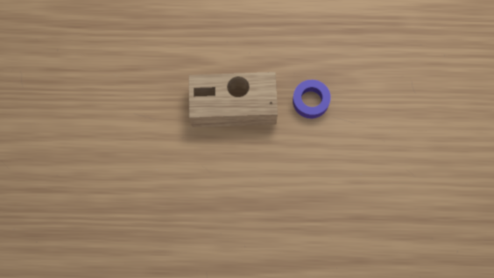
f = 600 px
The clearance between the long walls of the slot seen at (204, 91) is 0.014 m.
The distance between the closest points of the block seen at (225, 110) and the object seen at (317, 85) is 0.026 m.
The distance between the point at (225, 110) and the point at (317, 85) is 0.147 m.
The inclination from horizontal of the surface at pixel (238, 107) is 0 deg.
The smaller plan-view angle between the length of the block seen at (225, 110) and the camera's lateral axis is 2 deg.
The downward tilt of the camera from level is 73 deg.
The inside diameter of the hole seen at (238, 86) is 0.033 m.
